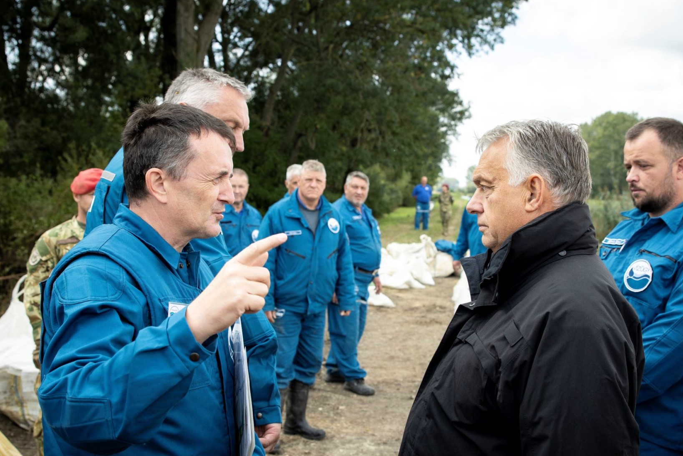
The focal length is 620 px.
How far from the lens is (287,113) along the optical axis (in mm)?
22870

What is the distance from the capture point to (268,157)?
21379mm

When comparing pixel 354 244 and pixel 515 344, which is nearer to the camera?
pixel 515 344

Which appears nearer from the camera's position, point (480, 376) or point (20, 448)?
point (480, 376)

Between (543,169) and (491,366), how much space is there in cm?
60

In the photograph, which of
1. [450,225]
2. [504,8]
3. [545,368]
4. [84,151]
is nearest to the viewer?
[545,368]

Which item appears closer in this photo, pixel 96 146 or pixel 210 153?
pixel 210 153

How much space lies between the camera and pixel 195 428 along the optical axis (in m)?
1.63

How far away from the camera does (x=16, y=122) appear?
49.4ft

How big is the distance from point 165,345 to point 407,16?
18684 millimetres

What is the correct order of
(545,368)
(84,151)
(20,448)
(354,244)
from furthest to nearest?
(84,151) → (354,244) → (20,448) → (545,368)

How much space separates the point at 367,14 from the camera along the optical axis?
729 inches

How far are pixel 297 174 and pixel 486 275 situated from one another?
201 inches

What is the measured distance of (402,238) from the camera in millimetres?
20440

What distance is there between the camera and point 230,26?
70.2ft

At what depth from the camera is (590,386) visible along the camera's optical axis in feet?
4.70

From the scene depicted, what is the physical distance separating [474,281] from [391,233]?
67.3ft

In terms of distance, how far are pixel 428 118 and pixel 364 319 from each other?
15.2 m

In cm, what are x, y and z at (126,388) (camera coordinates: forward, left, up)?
(128, 44, -33)

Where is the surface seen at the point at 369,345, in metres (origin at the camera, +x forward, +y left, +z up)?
(8.54, -0.39, -1.62)

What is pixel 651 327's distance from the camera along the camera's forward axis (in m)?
2.57

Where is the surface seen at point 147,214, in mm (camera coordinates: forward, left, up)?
(1740, 529, 37)

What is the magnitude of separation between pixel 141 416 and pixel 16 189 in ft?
27.0
